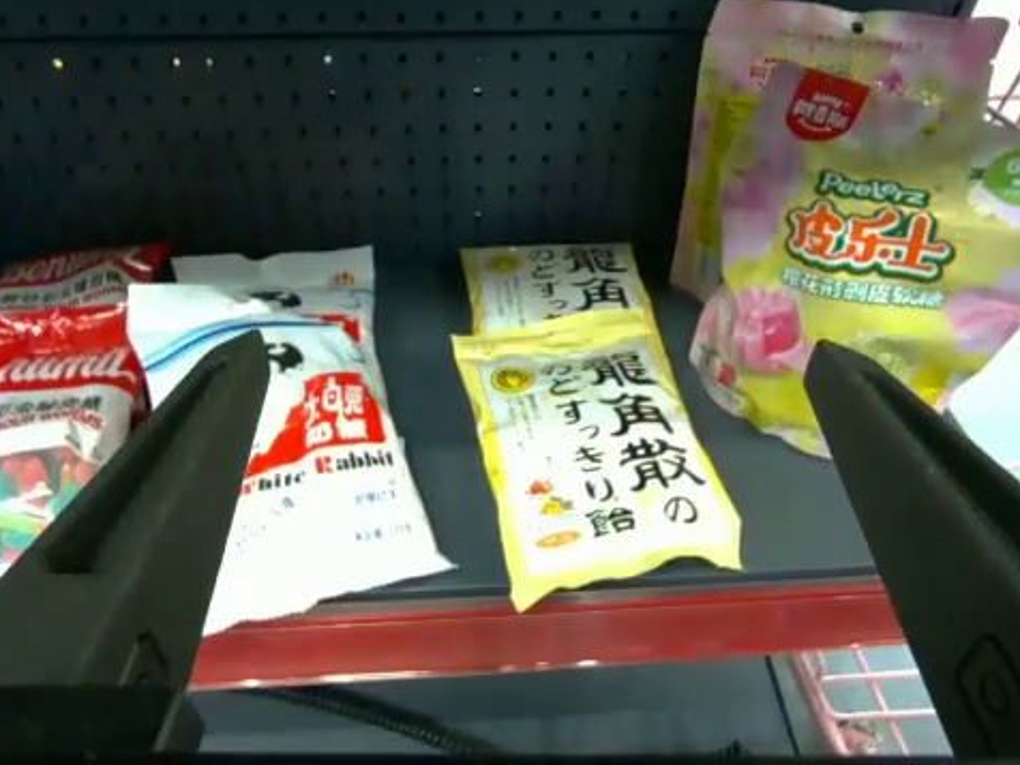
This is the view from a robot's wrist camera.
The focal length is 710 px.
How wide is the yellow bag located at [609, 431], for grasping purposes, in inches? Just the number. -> 4.3
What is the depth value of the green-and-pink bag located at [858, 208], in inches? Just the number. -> 12.8
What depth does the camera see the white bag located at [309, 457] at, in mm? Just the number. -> 331
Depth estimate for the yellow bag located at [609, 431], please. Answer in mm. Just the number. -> 372
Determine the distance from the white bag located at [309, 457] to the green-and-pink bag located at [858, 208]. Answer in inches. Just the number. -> 11.0
